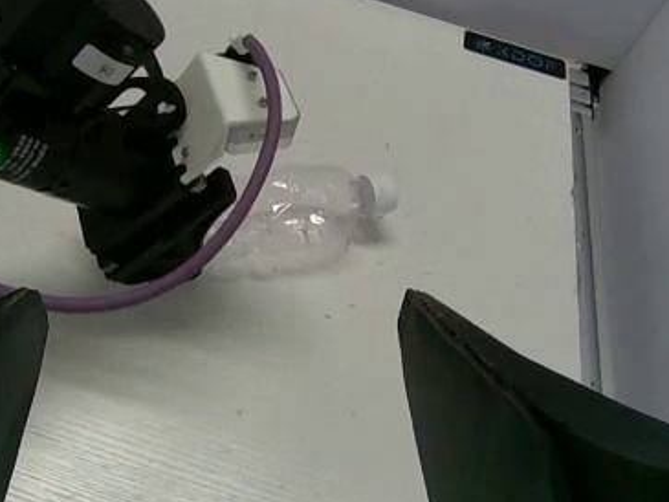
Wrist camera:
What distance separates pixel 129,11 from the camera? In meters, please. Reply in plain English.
Roughly 0.311 m from the viewpoint.
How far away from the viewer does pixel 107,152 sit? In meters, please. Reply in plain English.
The depth is 0.358 m.
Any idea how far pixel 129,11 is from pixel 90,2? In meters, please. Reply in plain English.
I get 0.026 m.
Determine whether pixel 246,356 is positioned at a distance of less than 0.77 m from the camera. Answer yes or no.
yes
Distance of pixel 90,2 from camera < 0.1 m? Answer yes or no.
no
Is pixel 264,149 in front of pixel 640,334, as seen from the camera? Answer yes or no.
yes
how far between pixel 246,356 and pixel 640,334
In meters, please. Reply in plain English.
Close to 0.316 m.
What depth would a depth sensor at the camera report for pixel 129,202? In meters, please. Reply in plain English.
Estimated at 0.393 m.
